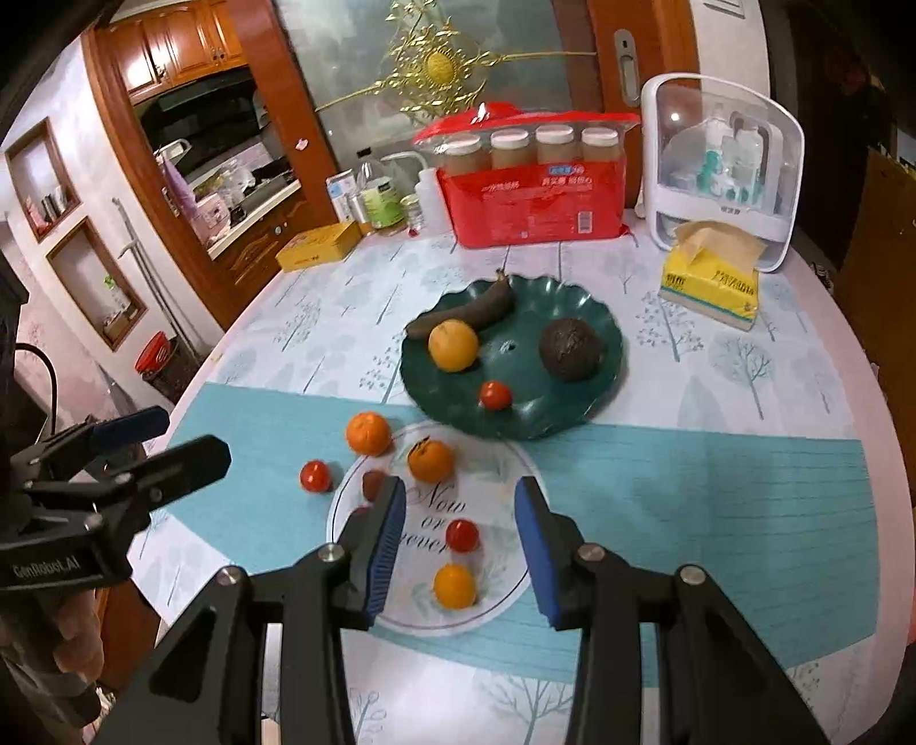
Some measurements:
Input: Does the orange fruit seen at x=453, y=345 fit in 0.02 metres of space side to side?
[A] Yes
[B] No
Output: B
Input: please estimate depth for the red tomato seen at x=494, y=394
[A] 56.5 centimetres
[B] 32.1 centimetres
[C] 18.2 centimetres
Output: B
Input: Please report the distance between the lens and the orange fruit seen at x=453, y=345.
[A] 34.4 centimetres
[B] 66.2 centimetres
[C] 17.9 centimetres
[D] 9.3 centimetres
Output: A
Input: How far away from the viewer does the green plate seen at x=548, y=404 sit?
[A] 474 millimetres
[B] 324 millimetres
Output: B
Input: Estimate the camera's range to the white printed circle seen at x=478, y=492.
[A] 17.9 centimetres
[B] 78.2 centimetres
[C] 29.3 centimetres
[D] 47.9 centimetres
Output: C
